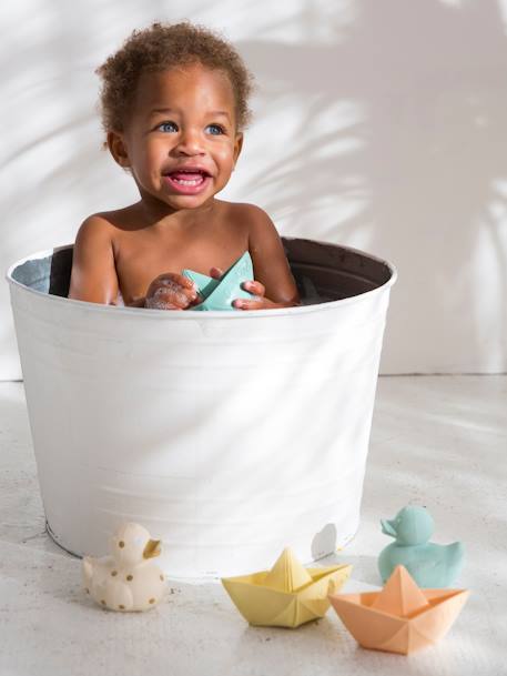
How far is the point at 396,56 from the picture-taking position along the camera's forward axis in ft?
6.90

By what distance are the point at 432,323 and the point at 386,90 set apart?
0.44 meters

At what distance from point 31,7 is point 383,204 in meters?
0.71

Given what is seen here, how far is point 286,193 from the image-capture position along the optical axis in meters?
2.16

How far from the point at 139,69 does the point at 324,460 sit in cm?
56

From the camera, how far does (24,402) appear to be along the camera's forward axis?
206 centimetres

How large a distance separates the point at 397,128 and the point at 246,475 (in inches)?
38.8

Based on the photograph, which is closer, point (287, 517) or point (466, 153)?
point (287, 517)

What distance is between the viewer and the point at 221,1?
2.08 m

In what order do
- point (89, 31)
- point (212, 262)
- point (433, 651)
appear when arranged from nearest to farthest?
point (433, 651)
point (212, 262)
point (89, 31)

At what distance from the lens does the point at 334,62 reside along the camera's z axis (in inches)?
83.1

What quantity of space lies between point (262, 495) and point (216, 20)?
1.02 metres

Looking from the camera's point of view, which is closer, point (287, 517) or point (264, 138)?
point (287, 517)

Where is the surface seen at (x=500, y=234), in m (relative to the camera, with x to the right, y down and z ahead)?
(0.46, -0.19, 2.22)

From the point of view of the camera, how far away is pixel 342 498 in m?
1.46

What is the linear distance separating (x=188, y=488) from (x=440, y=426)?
2.27 ft

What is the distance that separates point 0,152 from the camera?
2.10 m

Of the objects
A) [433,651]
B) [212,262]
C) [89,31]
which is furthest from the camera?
[89,31]

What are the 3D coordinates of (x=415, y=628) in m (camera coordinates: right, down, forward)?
(0.16, 0.30, 1.21)

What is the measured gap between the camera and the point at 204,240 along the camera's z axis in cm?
159

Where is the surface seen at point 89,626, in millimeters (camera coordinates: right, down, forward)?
(-177, 311, 1283)

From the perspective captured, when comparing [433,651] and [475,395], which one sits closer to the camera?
[433,651]

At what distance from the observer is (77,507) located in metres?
1.43
